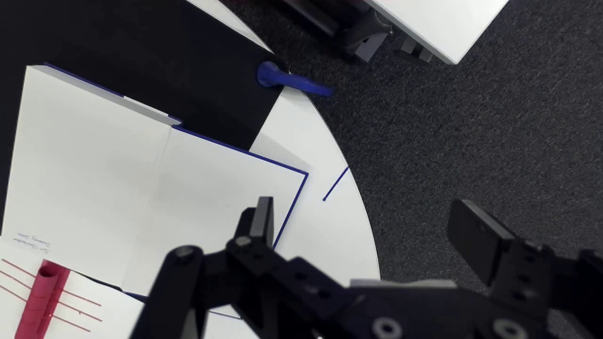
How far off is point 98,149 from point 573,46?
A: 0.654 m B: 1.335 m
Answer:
B
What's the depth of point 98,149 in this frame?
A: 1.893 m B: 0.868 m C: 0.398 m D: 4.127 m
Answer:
C
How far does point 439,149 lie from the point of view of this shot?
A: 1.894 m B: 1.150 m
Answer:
B
